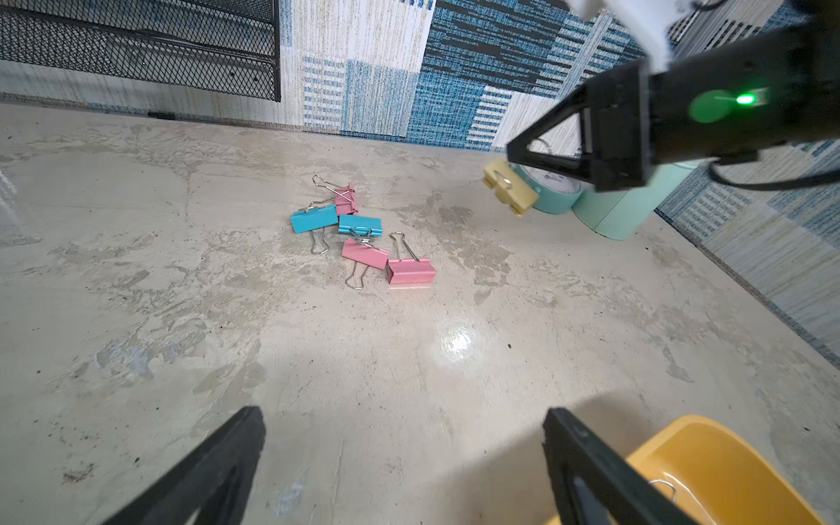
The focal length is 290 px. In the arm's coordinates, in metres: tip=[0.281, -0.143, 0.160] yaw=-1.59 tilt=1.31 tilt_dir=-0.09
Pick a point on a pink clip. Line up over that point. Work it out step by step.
Pink clip: at (357, 250)
Going straight down, the gripper lands at: (353, 509)
Gap right in the image ≈ -0.025 m
Gap up in the image ≈ 0.206 m
Image right, in the arm's axes = (cos(yaw), sin(yaw)) = (cos(-1.59), sin(-1.59)) = (-0.019, -1.000)
Image up, in the arm's axes = (-sin(yaw), cos(yaw)) = (1.000, -0.019)
Move = gap right × image right + gap up × image up = -0.025 × (-0.019, -1.000) + 0.206 × (1.000, -0.019) = (0.206, 0.021) m
Goal = tip + move = (0.281, -0.143) + (0.206, 0.021) = (0.487, -0.122) m
Length of the move = √(0.206² + 0.021²) = 0.207 m
Already lined up (within 0.02 m)? 0.207 ≥ 0.02, so no
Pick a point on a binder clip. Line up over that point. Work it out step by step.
Binder clip: at (363, 225)
Going straight down, the gripper lands at: (353, 509)
Gap right in the image ≈ -0.023 m (measured in the arm's xy plane; from this camera angle, the point appears right of the landing spot)
Gap up in the image ≈ 0.242 m
Image right, in the arm's axes = (cos(yaw), sin(yaw)) = (cos(-1.59), sin(-1.59)) = (-0.019, -1.000)
Image up, in the arm's axes = (-sin(yaw), cos(yaw)) = (1.000, -0.019)
Move = gap right × image right + gap up × image up = -0.023 × (-0.019, -1.000) + 0.242 × (1.000, -0.019) = (0.242, 0.018) m
Goal = tip + move = (0.281, -0.143) + (0.242, 0.018) = (0.523, -0.125) m
Length of the move = √(0.242² + 0.018²) = 0.243 m
Already lined up (within 0.02 m)? 0.243 ≥ 0.02, so no
